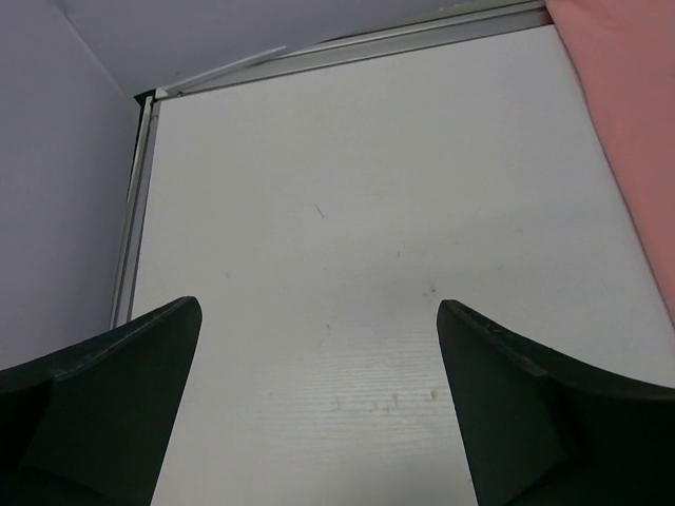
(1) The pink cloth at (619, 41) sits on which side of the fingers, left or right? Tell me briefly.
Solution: Right, no doubt.
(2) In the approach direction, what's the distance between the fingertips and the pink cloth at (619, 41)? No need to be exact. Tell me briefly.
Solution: Roughly 338 millimeters ahead of the tips.
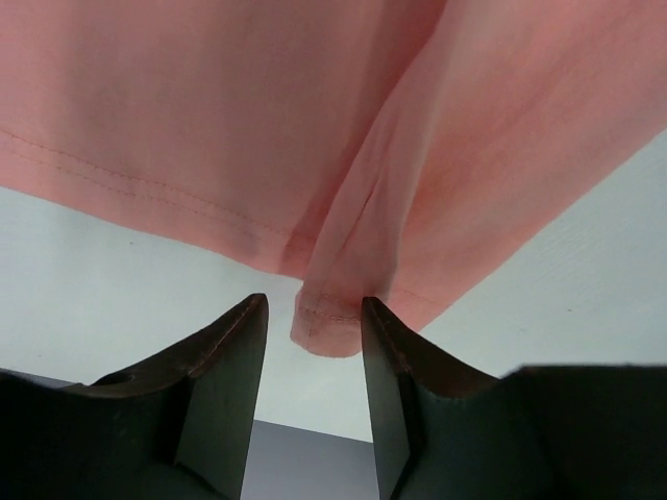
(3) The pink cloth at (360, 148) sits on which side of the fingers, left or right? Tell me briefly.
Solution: Right, no doubt.
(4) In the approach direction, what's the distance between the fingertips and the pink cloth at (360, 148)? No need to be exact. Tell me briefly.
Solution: Roughly 30 millimeters ahead of the tips.
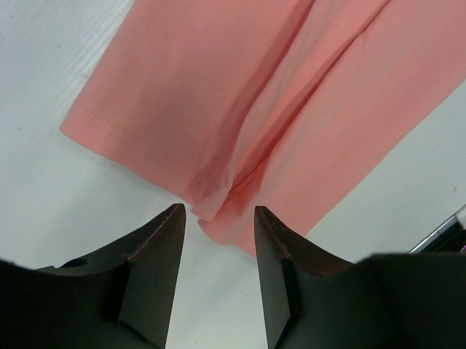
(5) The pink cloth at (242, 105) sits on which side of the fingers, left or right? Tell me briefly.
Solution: Right, no doubt.
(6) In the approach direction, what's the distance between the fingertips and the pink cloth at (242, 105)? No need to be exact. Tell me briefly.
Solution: Roughly 90 millimeters ahead of the tips.
